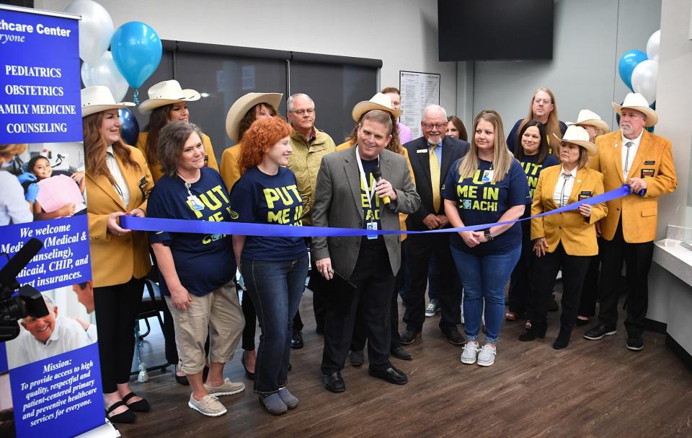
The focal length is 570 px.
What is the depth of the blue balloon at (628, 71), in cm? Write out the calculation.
Edges: (642, 50), (625, 85)
Physical size ≈ 36.9 cm
Size in the image = √((642 - 625)² + (85 - 50)²) = 39 px
Distance from the camera = focal length · physical size / size in the image = 570 · 36.9 / 39 = 539.3 cm
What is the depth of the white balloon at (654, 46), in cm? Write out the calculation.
Edges: (657, 30), (653, 60)
Physical size ≈ 25.9 cm
Size in the image = √((657 - 653)² + (60 - 30)²) = 30 px
Distance from the camera = focal length · physical size / size in the image = 570 · 25.9 / 30 = 492.1 cm
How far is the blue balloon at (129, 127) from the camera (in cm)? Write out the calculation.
Edges: (128, 108), (132, 145)
Physical size ≈ 23.7 cm
Size in the image = √((132 - 128)² + (145 - 108)²) = 37 px
Distance from the camera = focal length · physical size / size in the image = 570 · 23.7 / 37 = 365.1 cm
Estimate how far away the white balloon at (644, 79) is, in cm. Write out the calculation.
Edges: (653, 59), (649, 104)
Physical size ≈ 37.1 cm
Size in the image = √((653 - 649)² + (104 - 59)²) = 45 px
Distance from the camera = focal length · physical size / size in the image = 570 · 37.1 / 45 = 469.9 cm
